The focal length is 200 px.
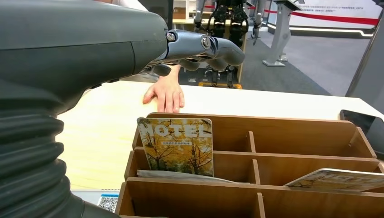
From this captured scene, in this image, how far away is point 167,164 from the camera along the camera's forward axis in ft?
0.489

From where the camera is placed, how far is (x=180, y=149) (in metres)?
0.139

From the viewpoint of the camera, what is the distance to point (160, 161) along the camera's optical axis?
0.148 meters

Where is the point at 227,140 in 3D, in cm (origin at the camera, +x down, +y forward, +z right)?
(2.6, 17.2, 3.1)

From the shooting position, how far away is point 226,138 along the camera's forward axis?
17.1 centimetres

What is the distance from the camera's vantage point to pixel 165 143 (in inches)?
5.38

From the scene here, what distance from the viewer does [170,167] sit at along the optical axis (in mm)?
151

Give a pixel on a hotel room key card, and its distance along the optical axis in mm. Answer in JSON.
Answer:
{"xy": [178, 145], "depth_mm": 137}

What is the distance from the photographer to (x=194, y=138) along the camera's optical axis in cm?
13.2

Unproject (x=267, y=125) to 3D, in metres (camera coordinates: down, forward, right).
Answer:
(0.012, 0.164, 0.063)

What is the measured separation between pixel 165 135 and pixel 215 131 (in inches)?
2.04

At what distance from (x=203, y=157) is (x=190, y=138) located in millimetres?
20

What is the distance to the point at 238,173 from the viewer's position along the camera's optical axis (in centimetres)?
15.4

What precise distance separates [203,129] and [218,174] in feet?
0.160
